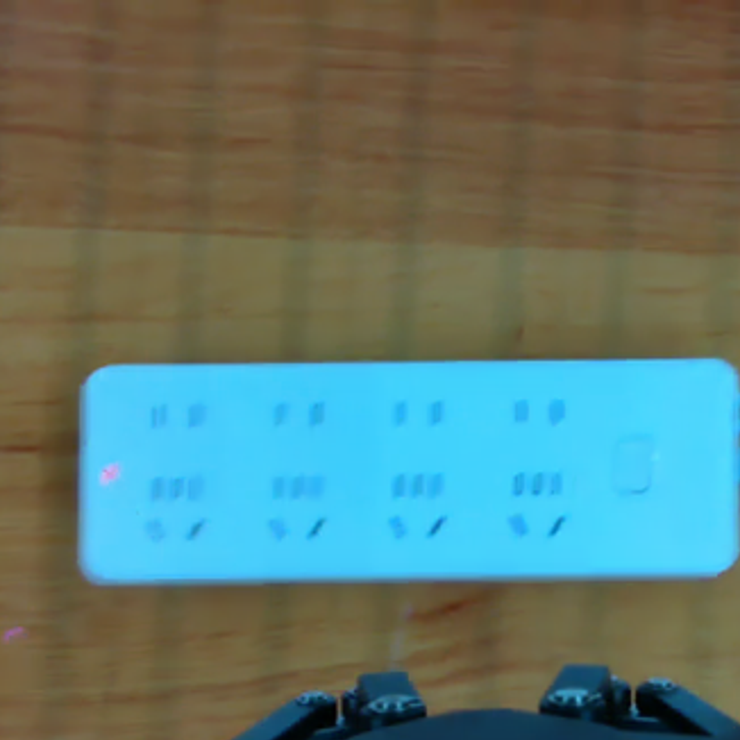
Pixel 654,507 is 2.8 centimeters above the work surface.
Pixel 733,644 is 0.0 centimeters above the work surface.
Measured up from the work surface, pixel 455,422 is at 2.8 centimeters.
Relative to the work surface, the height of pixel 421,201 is 0.0 centimeters.
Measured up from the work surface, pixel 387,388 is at 2.8 centimeters.
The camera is 38.6 centimeters above the work surface.
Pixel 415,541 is 2.8 centimeters above the work surface.
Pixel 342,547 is 2.8 centimeters above the work surface.
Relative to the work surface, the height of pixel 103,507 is 2.9 centimeters.
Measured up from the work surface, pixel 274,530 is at 2.8 centimeters.
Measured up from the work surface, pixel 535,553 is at 2.8 centimeters.
